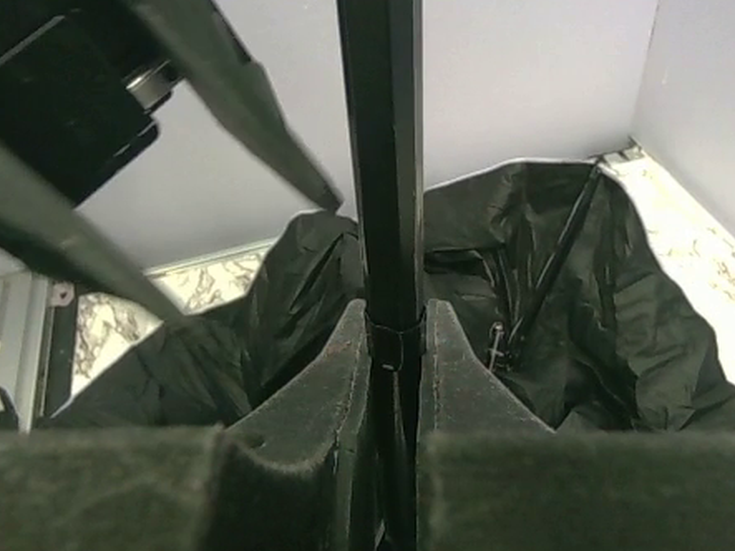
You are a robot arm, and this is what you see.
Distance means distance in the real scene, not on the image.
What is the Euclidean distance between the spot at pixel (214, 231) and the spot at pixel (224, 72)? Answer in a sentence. The spot at pixel (214, 231) and the spot at pixel (224, 72) are 64.6 centimeters apart.
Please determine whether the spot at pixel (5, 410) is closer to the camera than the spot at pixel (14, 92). Nope
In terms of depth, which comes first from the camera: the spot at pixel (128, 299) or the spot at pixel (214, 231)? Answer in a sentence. Measured from the camera, the closer of the spot at pixel (128, 299) and the spot at pixel (214, 231) is the spot at pixel (128, 299).
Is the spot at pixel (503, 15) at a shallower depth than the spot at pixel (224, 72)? Nope
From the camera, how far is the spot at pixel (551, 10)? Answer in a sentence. The depth at the spot at pixel (551, 10) is 69.3 centimeters.
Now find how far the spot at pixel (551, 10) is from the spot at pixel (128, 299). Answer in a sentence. Going straight from the spot at pixel (128, 299) to the spot at pixel (551, 10) covers 66.1 centimeters.
